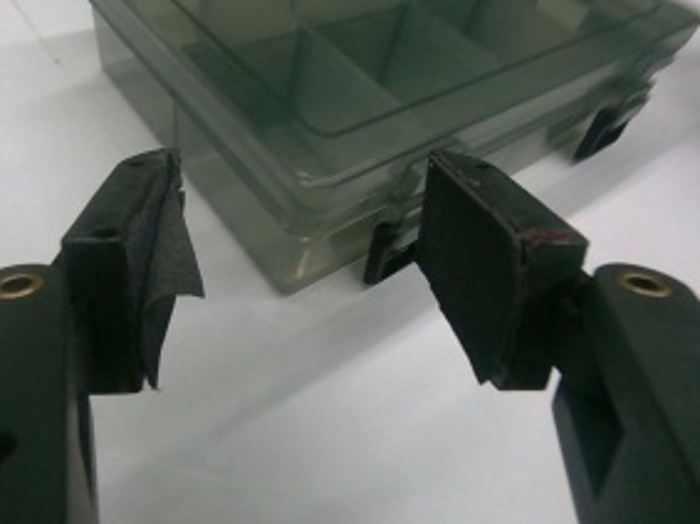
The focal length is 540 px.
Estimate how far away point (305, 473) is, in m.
0.127
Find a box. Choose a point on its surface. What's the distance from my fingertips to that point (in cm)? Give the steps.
Where the fingertips would meet: at (298, 204), depth: about 10.8 cm
Box: at (315, 55), depth: about 16.7 cm
Forward = object depth - fingertip depth = 16.7 - 10.8 = 5.9 cm
Right of the fingertips: about 0.8 cm
Down from the fingertips: about -4.9 cm
Distance = sqrt(forward^2 + right^2 + down^2) = sqrt(5.9^2 + 0.8^2 + (-4.9)^2) = 7.7 cm
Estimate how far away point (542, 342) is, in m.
0.083
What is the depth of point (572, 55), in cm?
17.5
